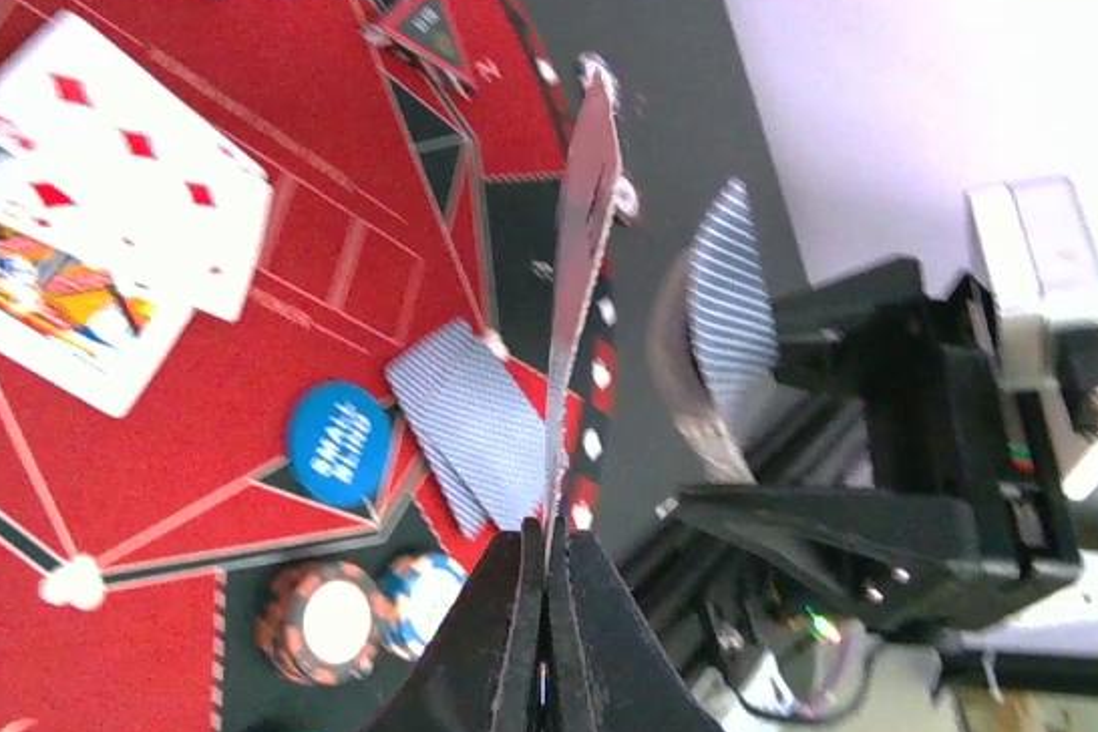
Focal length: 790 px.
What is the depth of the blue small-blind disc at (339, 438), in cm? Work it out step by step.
Physical size ≈ 4.9 cm
Edge pixels: (339, 383), (339, 507)
Size in pixels = 507 − 383 = 124 px
Depth = focal length × physical size ÷ size in pixels = 790 × 4.9 ÷ 124 = 31.2 cm
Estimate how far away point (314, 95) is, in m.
0.344
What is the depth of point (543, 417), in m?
0.412
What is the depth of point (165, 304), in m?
0.270
